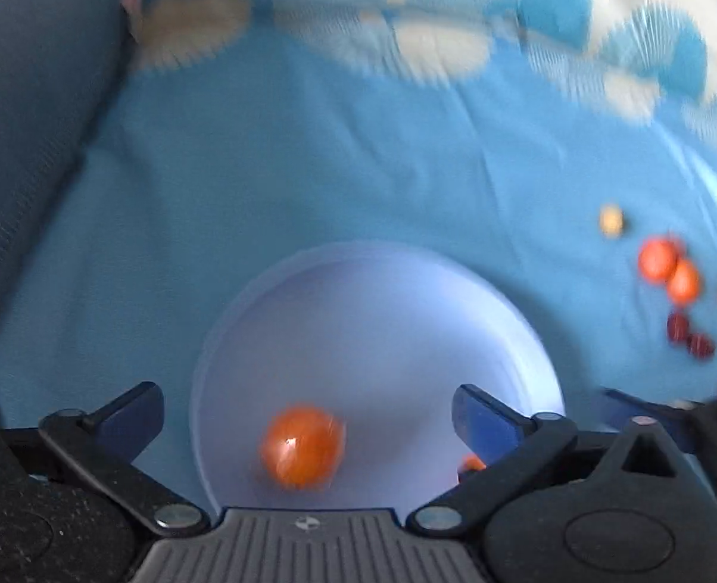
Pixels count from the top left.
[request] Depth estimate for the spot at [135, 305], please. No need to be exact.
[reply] Roughly 24 cm.
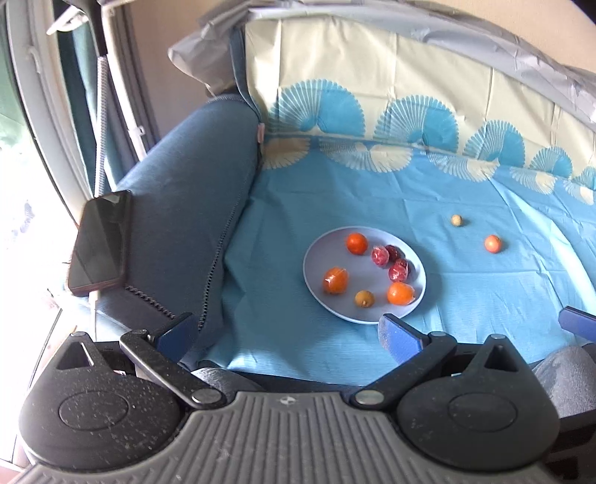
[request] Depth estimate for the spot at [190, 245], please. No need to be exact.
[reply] Roughly 35 cm.
